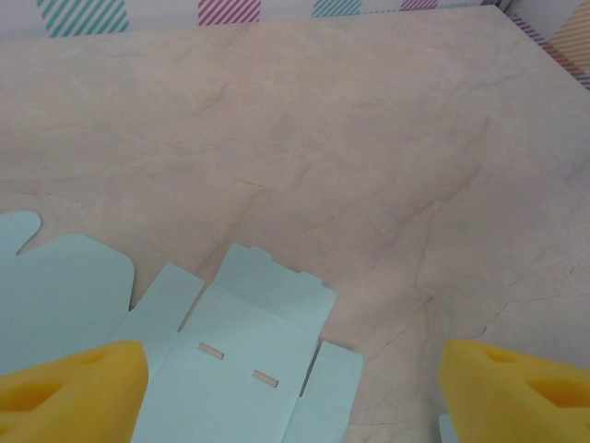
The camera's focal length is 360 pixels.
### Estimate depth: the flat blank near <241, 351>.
10.8 inches

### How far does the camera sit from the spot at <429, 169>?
16.3 inches

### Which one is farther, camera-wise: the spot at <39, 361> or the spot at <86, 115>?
the spot at <86, 115>

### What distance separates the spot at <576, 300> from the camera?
14.1 inches

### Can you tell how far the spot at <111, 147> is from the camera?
13.6 inches

